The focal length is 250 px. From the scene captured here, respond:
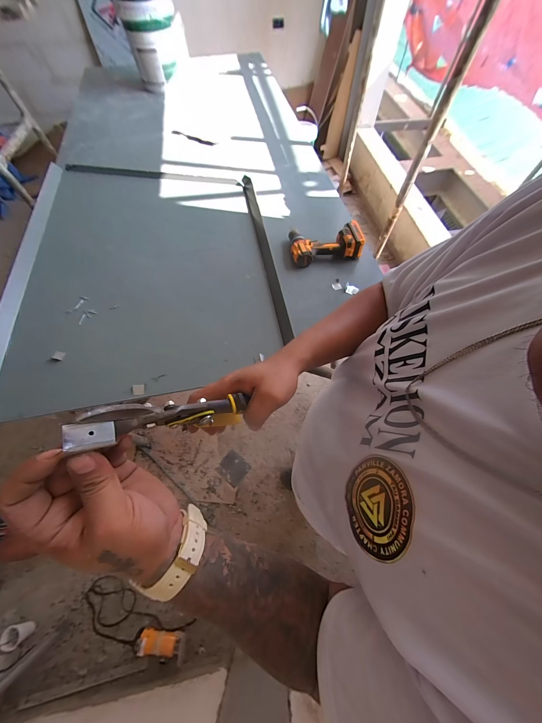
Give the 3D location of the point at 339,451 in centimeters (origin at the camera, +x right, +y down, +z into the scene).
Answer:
(8.1, 10.7, 30.3)

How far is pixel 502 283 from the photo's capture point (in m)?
0.203

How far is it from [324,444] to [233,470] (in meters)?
1.138

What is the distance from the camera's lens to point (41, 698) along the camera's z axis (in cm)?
95.8

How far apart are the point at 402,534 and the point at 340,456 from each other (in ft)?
0.353

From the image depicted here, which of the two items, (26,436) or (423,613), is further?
(26,436)

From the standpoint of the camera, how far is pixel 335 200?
1061 mm

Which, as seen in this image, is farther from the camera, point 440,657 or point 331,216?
point 331,216

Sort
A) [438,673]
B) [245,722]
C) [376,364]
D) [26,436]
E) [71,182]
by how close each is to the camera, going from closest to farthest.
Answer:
[438,673] < [376,364] < [245,722] < [71,182] < [26,436]

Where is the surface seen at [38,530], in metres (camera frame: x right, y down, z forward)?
(-0.163, 0.118, 0.177)

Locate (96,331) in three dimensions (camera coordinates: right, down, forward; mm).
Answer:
(-523, -89, 757)

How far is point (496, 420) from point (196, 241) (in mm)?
980

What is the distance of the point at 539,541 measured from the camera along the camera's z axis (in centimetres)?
13.2

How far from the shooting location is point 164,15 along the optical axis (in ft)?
4.130

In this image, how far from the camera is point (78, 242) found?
921 millimetres

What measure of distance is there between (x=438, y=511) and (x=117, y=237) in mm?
1156

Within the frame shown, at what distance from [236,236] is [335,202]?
1.516 feet

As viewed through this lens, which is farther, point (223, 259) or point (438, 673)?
point (223, 259)

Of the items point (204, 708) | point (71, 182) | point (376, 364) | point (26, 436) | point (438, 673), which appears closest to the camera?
point (438, 673)

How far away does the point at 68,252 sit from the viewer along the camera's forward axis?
0.898 metres

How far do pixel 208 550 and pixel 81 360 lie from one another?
27.37 inches

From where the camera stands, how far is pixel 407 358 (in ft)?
0.842

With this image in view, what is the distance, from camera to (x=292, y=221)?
1.037m
